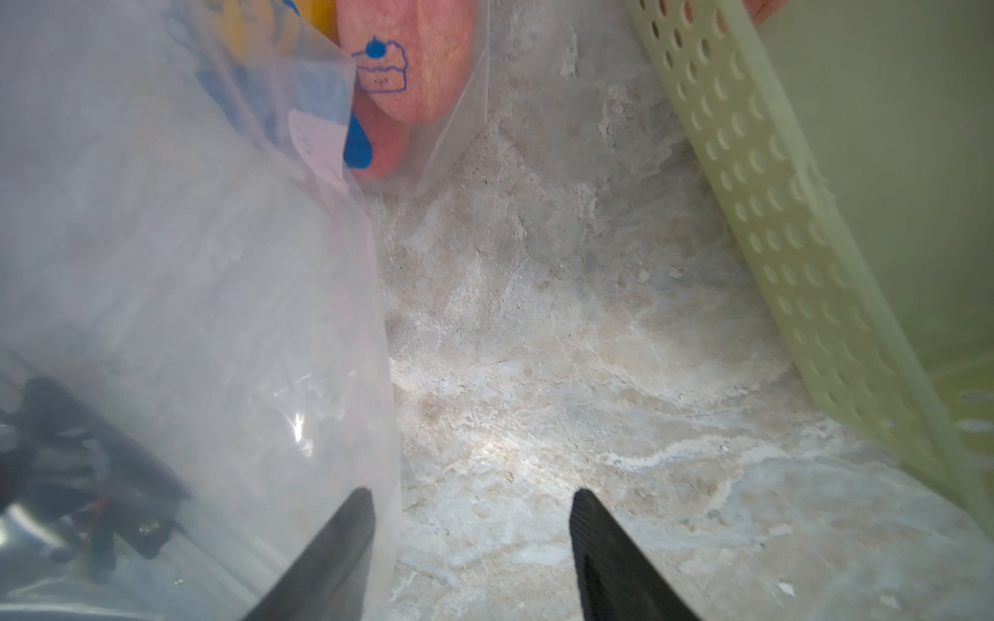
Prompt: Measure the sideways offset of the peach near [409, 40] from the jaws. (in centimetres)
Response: left by 3.0 centimeters

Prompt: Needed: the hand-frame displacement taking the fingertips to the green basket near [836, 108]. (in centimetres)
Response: right by 17.8 centimeters, up by 9.4 centimeters, forward by 13.5 centimeters

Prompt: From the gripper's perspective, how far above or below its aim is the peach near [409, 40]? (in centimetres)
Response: up by 11.8 centimeters

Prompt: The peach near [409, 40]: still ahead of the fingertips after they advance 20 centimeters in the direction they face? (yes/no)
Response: no

